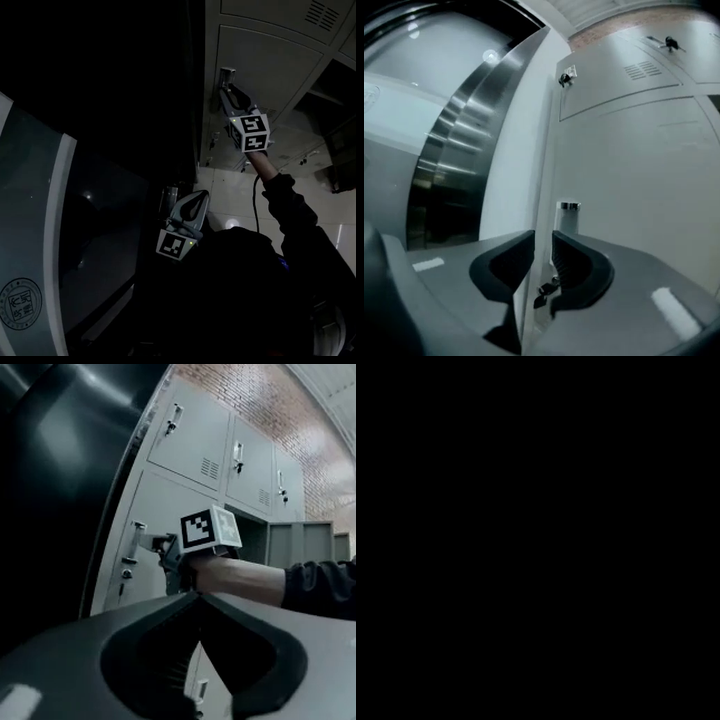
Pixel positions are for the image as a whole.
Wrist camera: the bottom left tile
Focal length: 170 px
I want to know how far the brick wall seen at [263, 384] is from the camera. Report lengths in cm. Leave out the unit.
148.8
What distance separates the brick wall seen at [263, 384] from the point at [207, 397]? Report lengths in cm. Leave out the unit.
205.6
What's the camera depth reading for the point at [207, 397]? Report lengths in cm. Leave out the unit.
54.6
How much depth separates the point at [192, 666] from the point at [294, 426]? Report lengths in cm. Leave out the unit.
119.4
